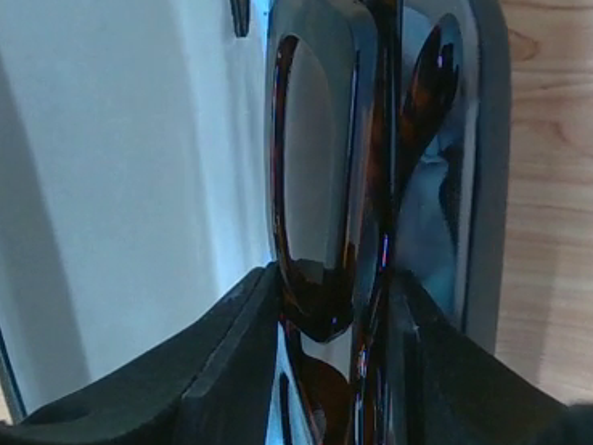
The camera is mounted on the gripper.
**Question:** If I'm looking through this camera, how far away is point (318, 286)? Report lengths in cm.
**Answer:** 14.0 centimeters.

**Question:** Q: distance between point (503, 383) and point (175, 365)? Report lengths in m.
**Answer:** 0.043 meters.

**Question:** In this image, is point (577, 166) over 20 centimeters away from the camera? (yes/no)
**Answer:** No.

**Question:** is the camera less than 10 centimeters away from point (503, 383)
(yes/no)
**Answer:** Yes.

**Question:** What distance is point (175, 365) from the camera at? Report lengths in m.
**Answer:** 0.094 meters.

